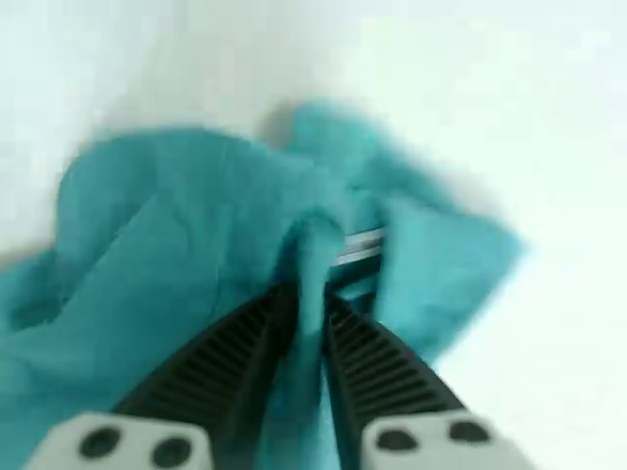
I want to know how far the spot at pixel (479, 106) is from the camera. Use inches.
6.7 inches.
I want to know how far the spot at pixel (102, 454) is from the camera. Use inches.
2.8 inches.
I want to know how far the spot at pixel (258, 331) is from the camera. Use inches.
4.4 inches.
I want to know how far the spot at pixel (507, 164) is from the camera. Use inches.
6.8 inches.
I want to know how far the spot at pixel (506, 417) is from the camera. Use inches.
7.3 inches.
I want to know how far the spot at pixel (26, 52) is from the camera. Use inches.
6.6 inches.
